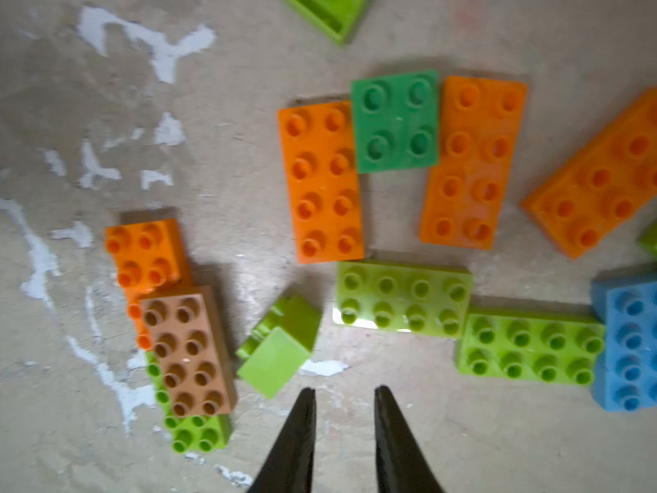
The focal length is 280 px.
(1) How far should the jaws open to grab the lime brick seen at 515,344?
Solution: About 1.3 inches
